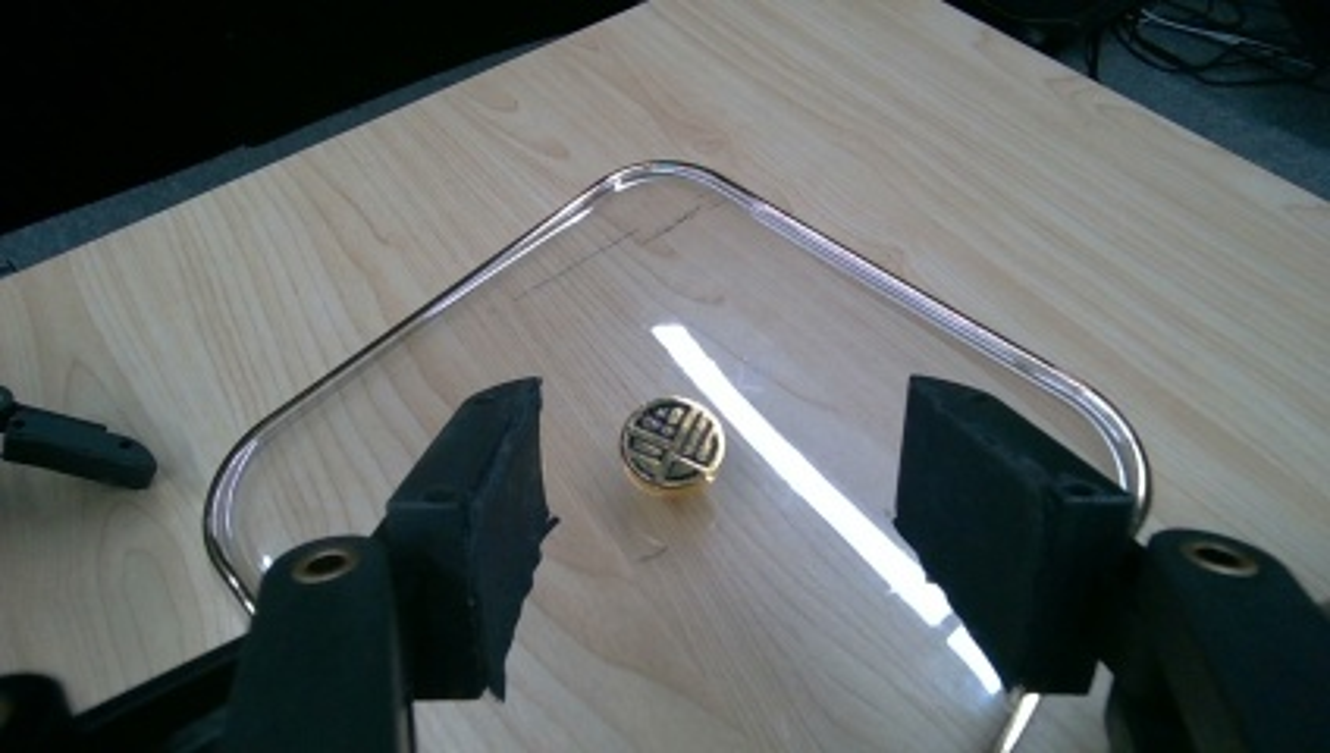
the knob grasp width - 0.032 metres
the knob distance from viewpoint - 0.213 metres
